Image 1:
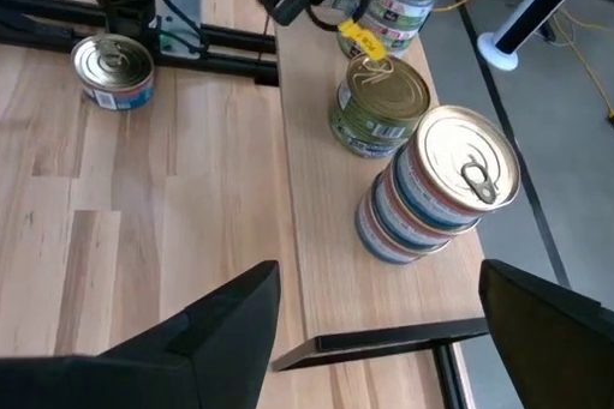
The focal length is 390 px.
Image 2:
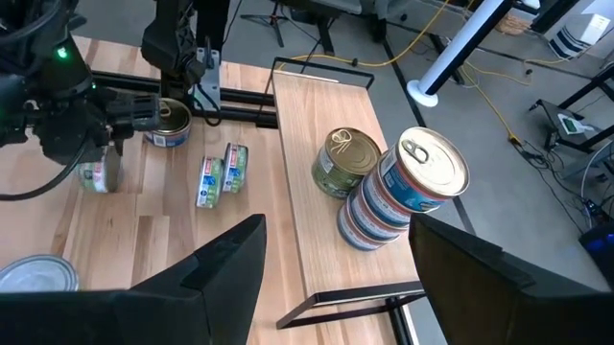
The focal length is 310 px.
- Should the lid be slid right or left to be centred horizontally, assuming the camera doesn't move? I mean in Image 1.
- left
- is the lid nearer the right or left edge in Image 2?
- right
